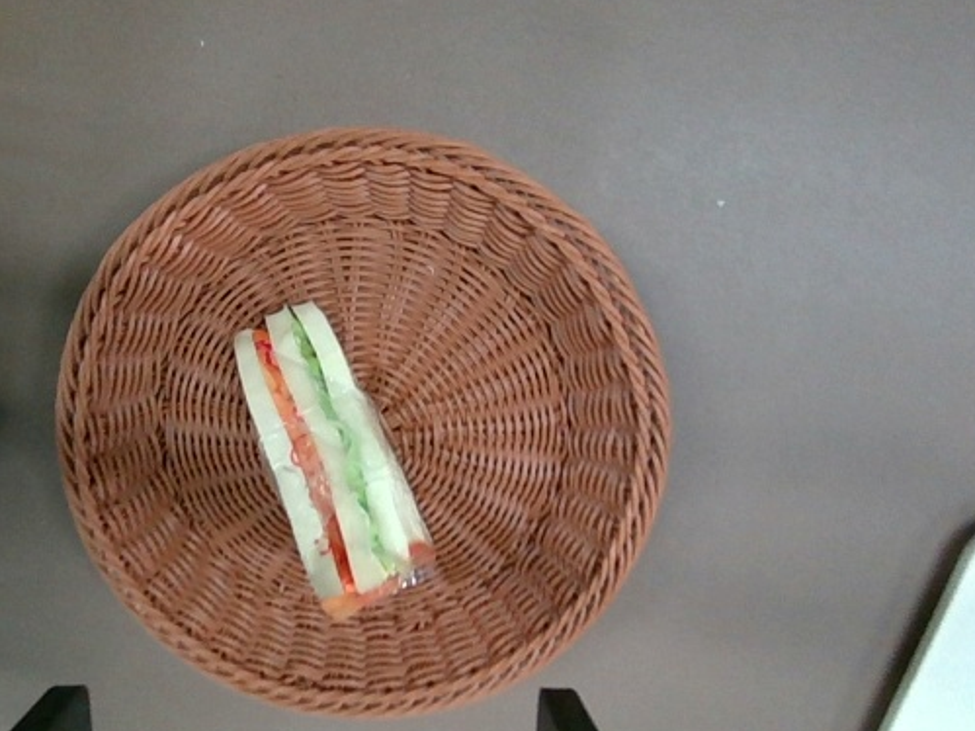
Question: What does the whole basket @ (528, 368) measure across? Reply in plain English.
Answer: From the image, the width of the whole basket @ (528, 368) is estimated at 0.292 m.

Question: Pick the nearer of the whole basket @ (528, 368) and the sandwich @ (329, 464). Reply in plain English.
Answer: Of the two, the whole basket @ (528, 368) and the sandwich @ (329, 464), the one nearest the camera is the sandwich.

